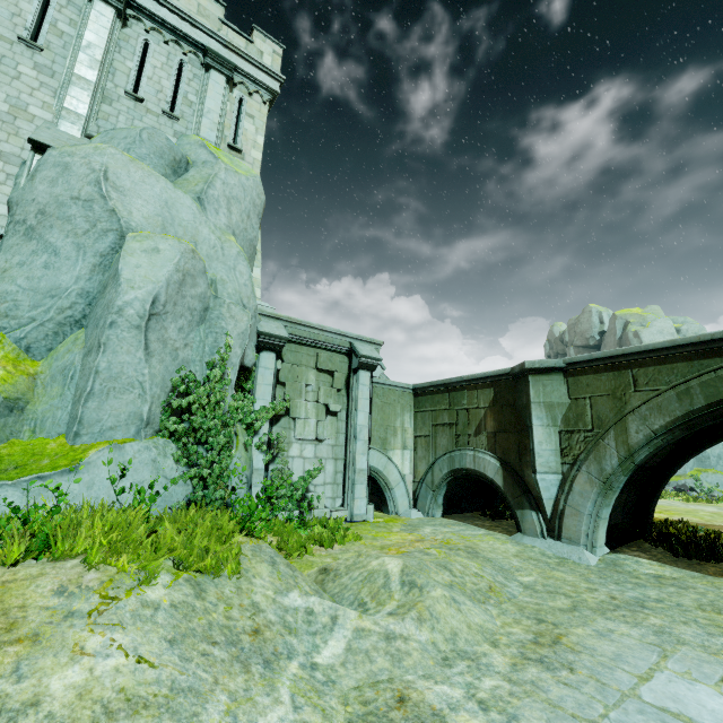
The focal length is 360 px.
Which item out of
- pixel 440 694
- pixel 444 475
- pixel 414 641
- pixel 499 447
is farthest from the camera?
pixel 444 475

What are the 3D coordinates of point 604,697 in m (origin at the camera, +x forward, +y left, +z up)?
(3.65, -2.46, -3.39)

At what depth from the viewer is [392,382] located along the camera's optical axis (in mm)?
13875

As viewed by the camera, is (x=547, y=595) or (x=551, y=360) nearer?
(x=547, y=595)

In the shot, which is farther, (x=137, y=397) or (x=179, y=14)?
(x=179, y=14)

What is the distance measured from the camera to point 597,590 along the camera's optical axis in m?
6.68

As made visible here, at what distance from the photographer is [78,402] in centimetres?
633

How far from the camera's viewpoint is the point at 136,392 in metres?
6.47

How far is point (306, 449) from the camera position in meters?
11.1

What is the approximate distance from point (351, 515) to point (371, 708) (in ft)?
26.3

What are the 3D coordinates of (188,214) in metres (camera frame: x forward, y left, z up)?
(8.95, 4.29, 3.65)

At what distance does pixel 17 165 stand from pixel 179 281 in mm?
5301

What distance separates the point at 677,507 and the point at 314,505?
63.4 feet

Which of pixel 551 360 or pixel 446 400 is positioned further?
pixel 446 400

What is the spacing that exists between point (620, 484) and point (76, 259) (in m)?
13.1

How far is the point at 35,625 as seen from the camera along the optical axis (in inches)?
114

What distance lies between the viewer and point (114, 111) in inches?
394

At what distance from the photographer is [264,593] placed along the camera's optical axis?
453cm

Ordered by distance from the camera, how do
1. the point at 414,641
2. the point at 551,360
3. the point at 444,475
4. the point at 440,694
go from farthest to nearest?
the point at 444,475
the point at 551,360
the point at 414,641
the point at 440,694

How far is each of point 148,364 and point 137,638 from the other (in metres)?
4.68

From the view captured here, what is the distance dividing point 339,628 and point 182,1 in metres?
17.4

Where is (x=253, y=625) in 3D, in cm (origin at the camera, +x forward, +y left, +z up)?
(397, 118, -289)

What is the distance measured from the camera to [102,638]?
116 inches
